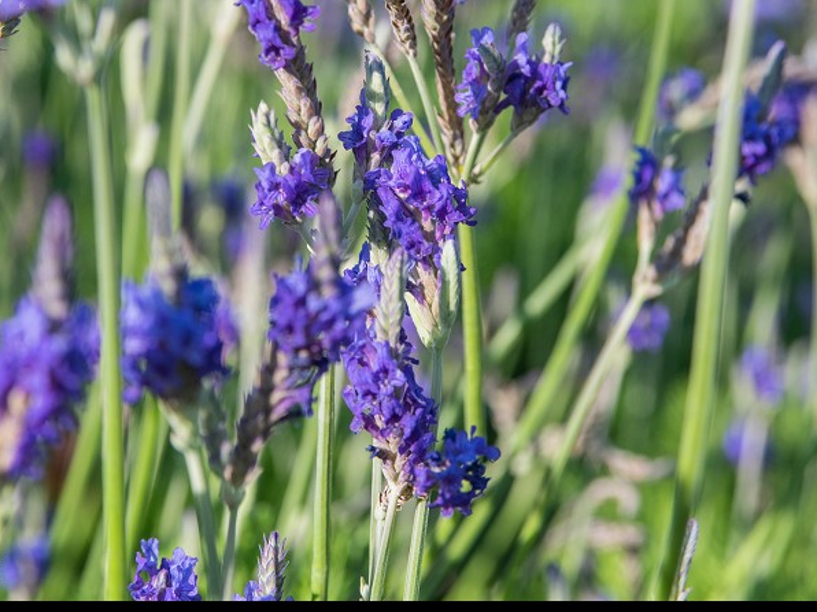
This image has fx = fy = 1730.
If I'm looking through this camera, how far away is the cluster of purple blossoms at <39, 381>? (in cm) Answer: 41.7 cm
